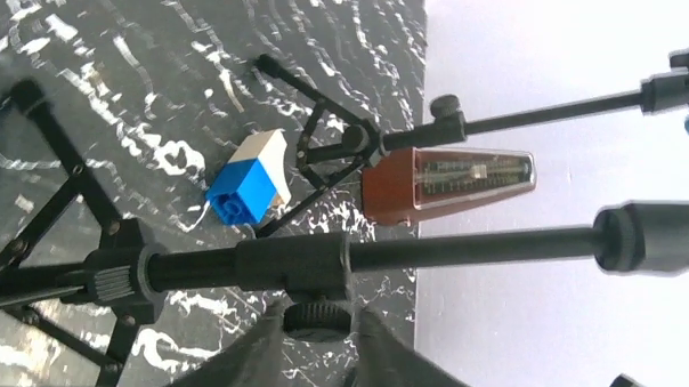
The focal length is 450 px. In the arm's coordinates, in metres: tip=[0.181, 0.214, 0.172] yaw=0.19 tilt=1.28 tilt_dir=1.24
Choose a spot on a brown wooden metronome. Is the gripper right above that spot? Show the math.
Brown wooden metronome: pixel (416, 185)
Where the gripper would land: (53, 311)
Error right in the picture ≈ 0.393 m
Error up in the picture ≈ 0.152 m
Picture right, in the arm's axes = (cos(yaw), sin(yaw)) = (cos(0.19), sin(0.19)) = (0.982, 0.189)
Picture up, in the arm's axes = (-sin(yaw), cos(yaw)) = (-0.189, 0.982)
Move = error right × picture right + error up × picture up = 0.393 × (0.982, 0.189) + 0.152 × (-0.189, 0.982) = (0.357, 0.224) m
New position = tip + move = (0.181, 0.214) + (0.357, 0.224) = (0.538, 0.438) m
Length of the move = √(0.357² + 0.224²) = 0.421 m
Lined up (within 0.02 m)? 0.421 ≥ 0.02, so no
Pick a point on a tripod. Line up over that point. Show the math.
Tripod: pixel (363, 145)
Where the gripper would land: (53, 311)
Error right in the picture ≈ 0.190 m
Error up in the picture ≈ 0.134 m
Picture right, in the arm's axes = (cos(yaw), sin(yaw)) = (cos(0.19), sin(0.19)) = (0.982, 0.189)
Picture up, in the arm's axes = (-sin(yaw), cos(yaw)) = (-0.189, 0.982)
Move = error right × picture right + error up × picture up = 0.190 × (0.982, 0.189) + 0.134 × (-0.189, 0.982) = (0.161, 0.167) m
New position = tip + move = (0.181, 0.214) + (0.161, 0.167) = (0.342, 0.381) m
Length of the move = √(0.161² + 0.167²) = 0.232 m
Lined up before moving (within 0.02 m)? 0.232 ≥ 0.02, so no
